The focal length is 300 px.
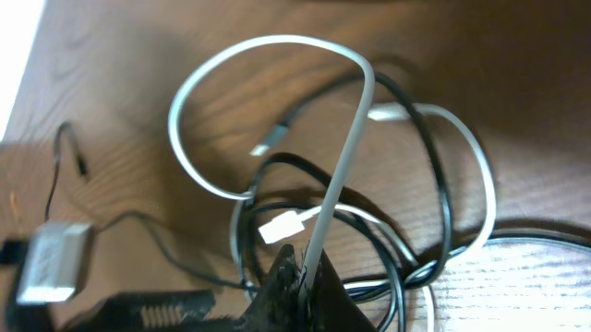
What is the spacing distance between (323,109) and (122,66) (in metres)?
0.26

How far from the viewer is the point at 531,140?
12.3 cm

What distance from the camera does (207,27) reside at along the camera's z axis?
9.15 inches

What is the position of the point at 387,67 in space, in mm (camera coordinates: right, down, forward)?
(49, -50, 154)

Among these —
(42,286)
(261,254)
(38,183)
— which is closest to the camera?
(42,286)

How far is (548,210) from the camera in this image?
122mm

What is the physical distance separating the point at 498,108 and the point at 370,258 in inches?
3.98

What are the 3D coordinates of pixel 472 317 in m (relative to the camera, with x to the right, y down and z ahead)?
(0.088, 0.075, 0.145)

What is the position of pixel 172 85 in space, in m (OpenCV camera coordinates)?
(-0.109, -0.072, 0.270)

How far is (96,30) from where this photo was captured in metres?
0.35

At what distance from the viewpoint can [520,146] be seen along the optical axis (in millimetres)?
125

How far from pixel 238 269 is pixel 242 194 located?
0.215ft

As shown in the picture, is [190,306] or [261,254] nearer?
[261,254]

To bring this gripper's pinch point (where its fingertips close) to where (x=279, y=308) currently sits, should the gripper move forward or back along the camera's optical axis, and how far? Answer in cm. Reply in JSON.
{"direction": "back", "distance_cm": 3.4}

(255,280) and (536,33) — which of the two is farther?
(255,280)

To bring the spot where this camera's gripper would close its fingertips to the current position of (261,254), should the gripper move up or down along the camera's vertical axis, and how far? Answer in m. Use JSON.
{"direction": "down", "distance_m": 0.033}

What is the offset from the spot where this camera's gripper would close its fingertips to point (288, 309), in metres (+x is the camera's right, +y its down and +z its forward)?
(-0.001, -0.005, -0.034)

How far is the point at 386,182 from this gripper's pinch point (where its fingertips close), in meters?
0.09

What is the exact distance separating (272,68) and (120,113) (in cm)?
23.0

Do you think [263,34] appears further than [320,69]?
Yes

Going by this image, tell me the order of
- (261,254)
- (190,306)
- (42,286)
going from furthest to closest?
(190,306)
(261,254)
(42,286)

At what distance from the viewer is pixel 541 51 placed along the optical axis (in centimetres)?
11.7

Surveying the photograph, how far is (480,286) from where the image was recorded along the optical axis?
14.1 cm

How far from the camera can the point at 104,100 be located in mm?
359

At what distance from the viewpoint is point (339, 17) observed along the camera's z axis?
166mm

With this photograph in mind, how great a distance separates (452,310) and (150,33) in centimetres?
32.2

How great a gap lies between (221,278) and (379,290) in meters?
0.15
